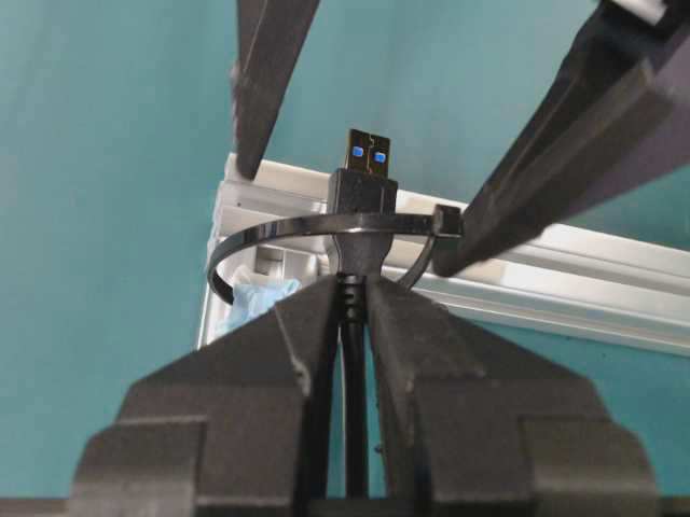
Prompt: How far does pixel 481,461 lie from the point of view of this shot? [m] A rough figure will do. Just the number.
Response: 0.07

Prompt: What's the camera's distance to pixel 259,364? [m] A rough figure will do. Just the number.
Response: 0.09

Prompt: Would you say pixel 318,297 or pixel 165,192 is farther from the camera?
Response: pixel 165,192

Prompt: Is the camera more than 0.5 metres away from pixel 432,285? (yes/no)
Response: No

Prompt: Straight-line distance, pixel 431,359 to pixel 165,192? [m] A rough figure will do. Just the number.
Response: 0.16

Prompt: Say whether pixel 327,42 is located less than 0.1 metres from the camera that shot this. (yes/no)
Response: No

